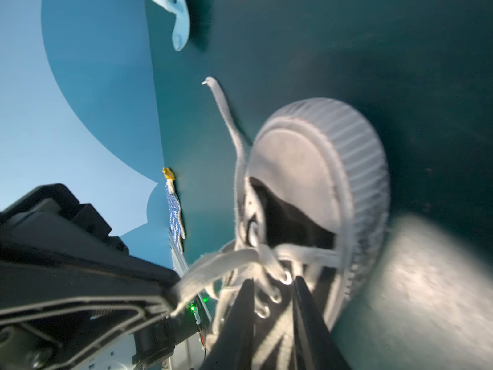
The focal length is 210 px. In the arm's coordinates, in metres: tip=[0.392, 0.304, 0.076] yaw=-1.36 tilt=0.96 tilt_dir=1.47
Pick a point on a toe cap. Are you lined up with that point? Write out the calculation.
Toe cap: pixel (318, 166)
Where the gripper would land if lowered straight down: (294, 272)
Error right in the picture ≈ 0.008 m
Error up in the picture ≈ 0.051 m
Picture right, in the arm's axes = (cos(yaw), sin(yaw)) = (cos(-1.36), sin(-1.36)) = (0.209, -0.978)
Picture up, in the arm's axes = (-sin(yaw), cos(yaw)) = (0.978, 0.209)
Move = error right · picture right + error up · picture up = 0.008 · (0.209, -0.978) + 0.051 · (0.978, 0.209) = (0.052, 0.003) m
Target = tip + move = (0.392, 0.304) + (0.052, 0.003) = (0.444, 0.307) m
Length of the move = √(0.052² + 0.003²) = 0.052 m
Lined up (within 0.02 m)? 0.052 ≥ 0.02, so no
